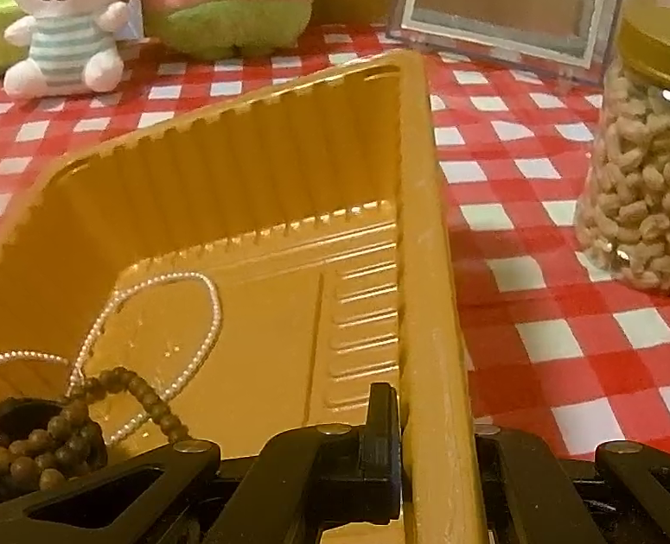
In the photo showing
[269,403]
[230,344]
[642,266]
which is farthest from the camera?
[642,266]

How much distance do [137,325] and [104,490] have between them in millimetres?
195

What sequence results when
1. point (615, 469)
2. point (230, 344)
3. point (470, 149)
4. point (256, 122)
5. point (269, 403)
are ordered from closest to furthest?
point (615, 469)
point (269, 403)
point (230, 344)
point (256, 122)
point (470, 149)

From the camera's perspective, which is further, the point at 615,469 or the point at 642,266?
the point at 642,266

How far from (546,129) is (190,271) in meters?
0.319

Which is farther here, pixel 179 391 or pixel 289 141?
pixel 289 141

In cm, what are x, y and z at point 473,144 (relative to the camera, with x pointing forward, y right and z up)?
(45.6, 10.0, 9.3)

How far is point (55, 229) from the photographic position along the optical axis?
0.868 feet

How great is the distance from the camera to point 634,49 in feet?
0.920

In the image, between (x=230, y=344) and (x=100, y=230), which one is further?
(x=100, y=230)

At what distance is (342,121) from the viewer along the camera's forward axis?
262 mm

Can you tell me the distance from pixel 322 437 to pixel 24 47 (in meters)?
0.602

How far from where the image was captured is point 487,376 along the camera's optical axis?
0.282m

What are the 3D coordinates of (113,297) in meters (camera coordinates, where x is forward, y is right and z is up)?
(0.283, -0.101, -0.012)

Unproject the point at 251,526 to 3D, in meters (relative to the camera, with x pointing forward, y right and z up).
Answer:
(0.068, -0.010, -0.028)

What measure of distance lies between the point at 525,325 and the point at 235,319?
0.144 meters

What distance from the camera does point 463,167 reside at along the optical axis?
0.428 metres

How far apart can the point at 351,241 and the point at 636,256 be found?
0.534 ft

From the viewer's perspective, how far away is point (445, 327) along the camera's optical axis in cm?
12.0

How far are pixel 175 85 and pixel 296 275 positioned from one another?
0.354 m

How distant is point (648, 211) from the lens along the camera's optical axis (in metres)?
0.307

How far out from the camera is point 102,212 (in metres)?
0.287

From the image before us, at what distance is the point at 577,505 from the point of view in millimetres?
70
